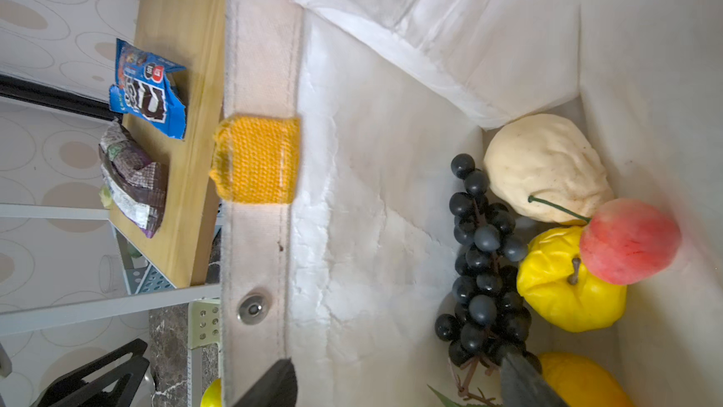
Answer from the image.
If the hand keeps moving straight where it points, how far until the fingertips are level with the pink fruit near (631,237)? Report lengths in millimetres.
~51 millimetres
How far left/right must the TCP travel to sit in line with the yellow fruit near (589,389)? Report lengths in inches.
right by 4.7 inches
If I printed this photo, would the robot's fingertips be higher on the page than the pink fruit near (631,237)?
no
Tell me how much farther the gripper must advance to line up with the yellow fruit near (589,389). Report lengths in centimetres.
~4.6 centimetres
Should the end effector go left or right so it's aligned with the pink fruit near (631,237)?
right
